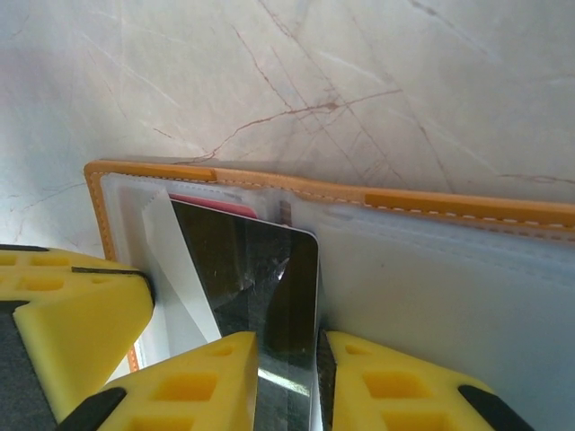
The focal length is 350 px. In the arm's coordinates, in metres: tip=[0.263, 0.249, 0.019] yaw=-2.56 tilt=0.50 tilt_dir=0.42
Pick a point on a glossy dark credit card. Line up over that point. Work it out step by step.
Glossy dark credit card: at (260, 268)
Going straight down, the gripper lands at: (288, 349)
Gap right in the picture ~ -0.009 m
Gap up in the picture ~ 0.021 m
Picture right, in the arm's axes = (cos(yaw), sin(yaw)) = (cos(-2.56), sin(-2.56)) = (-0.836, -0.549)
Picture up, in the arm's axes = (-sin(yaw), cos(yaw)) = (0.549, -0.836)
Move = gap right * picture right + gap up * picture up = -0.009 * (-0.836, -0.549) + 0.021 * (0.549, -0.836) = (0.019, -0.013) m
Goal = tip + move = (0.263, 0.249) + (0.019, -0.013) = (0.282, 0.236) m
Length of the move = sqrt(0.019**2 + (-0.013)**2) = 0.023 m
Lined up already (within 0.02 m)? 0.023 >= 0.02, so no
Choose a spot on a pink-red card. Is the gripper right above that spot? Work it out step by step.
Pink-red card: at (221, 205)
Going straight down, the gripper lands at: (288, 349)
Gap right in the picture ~ -0.021 m
Gap up in the picture ~ 0.035 m
Picture right, in the arm's axes = (cos(yaw), sin(yaw)) = (cos(-2.56), sin(-2.56)) = (-0.836, -0.549)
Picture up, in the arm's axes = (-sin(yaw), cos(yaw)) = (0.549, -0.836)
Move = gap right * picture right + gap up * picture up = -0.021 * (-0.836, -0.549) + 0.035 * (0.549, -0.836) = (0.037, -0.018) m
Goal = tip + move = (0.263, 0.249) + (0.037, -0.018) = (0.300, 0.231) m
Length of the move = sqrt(0.037**2 + (-0.018)**2) = 0.041 m
Lined up (within 0.02 m)? 0.041 >= 0.02, so no
